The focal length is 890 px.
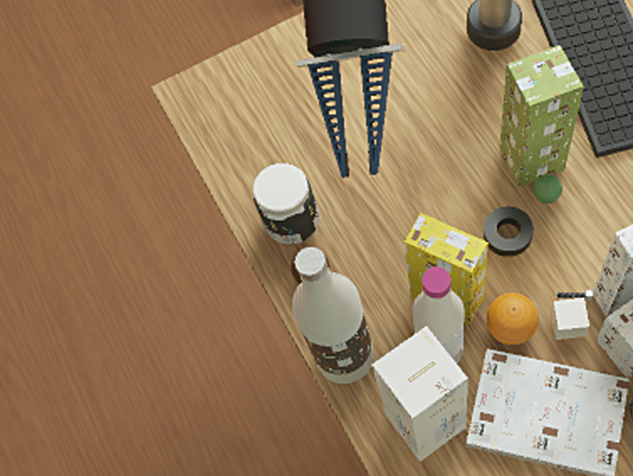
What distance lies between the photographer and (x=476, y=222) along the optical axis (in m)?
1.211

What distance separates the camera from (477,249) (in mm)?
1002

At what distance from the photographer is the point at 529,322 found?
1083mm

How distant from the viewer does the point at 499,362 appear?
3.601 ft

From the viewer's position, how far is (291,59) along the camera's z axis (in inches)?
53.99

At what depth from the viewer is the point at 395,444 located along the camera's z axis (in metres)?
1.095

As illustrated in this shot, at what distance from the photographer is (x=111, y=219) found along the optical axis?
2.359 metres

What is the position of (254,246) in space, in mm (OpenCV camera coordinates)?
(-84, 12, 1243)

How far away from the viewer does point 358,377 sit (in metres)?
1.132

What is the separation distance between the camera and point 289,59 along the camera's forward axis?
1.372m
